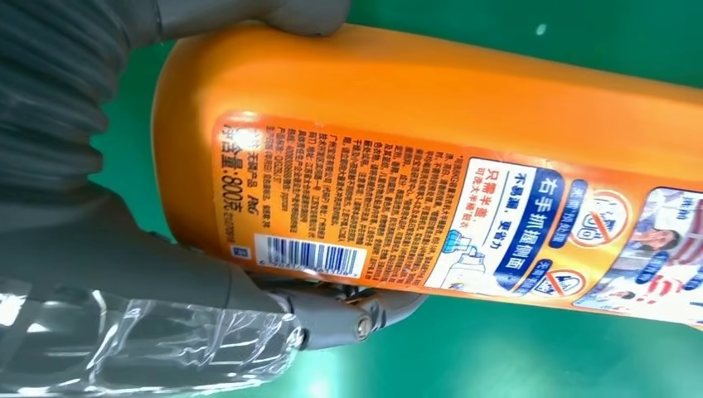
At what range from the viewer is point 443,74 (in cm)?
8.3

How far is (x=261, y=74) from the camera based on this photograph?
80 millimetres

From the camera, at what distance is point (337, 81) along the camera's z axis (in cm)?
8.1

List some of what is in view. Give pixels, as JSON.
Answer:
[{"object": "bottle", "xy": [432, 157]}]
